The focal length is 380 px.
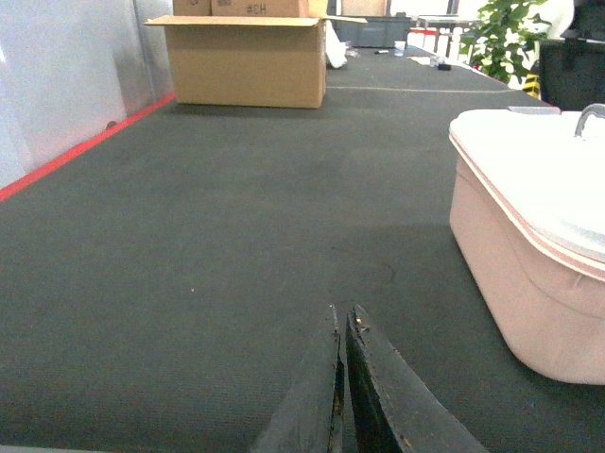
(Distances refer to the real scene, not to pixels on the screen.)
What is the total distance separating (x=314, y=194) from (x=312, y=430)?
2.007 feet

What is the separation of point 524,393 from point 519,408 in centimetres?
1.7

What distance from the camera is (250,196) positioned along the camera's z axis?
2.148 ft

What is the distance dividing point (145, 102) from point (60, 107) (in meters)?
0.381

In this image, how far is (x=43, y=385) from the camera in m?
0.342

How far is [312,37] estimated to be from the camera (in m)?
1.059

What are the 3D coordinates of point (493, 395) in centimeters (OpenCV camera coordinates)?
(15.8, 13.9, 32.9)

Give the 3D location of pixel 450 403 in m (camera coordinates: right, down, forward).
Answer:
(0.119, 0.144, 0.325)

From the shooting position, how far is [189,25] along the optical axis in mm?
1017

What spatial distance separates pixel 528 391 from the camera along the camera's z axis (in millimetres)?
333

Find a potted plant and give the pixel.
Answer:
(506, 39)

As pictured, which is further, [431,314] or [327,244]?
[327,244]

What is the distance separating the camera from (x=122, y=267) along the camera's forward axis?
0.481m

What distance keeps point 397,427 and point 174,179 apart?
72.3 centimetres

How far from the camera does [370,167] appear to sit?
0.778 metres

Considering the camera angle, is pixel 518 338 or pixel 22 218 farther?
pixel 22 218

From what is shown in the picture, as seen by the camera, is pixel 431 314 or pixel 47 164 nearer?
pixel 431 314

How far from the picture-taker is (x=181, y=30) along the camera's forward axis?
108.3 centimetres

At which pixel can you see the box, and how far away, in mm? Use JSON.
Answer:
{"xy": [510, 274], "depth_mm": 342}
